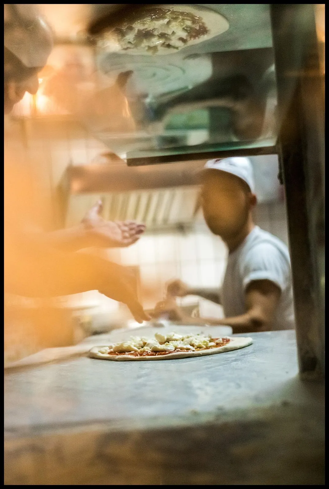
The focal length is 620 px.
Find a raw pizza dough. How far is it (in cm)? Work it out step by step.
Location: (174, 354)
Endpoints: (89, 355), (250, 344)
Apparent span = √((250 - 89)² + (355 - 344)²) = 161 px
Physical span ≈ 30.3 cm
Distance = focal length · physical span / apparent span = 620 · 30.3 / 161 = 116.7 cm
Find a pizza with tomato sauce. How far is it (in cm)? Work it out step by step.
Location: (168, 347)
Endpoints: (89, 353), (252, 341)
Apparent span = √((252 - 89)² + (353 - 341)²) = 163 px
Physical span ≈ 31.7 cm
Distance = focal length · physical span / apparent span = 620 · 31.7 / 163 = 120.6 cm
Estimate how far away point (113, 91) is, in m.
1.140
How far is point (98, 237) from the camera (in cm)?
130.1
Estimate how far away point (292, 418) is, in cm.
75.4
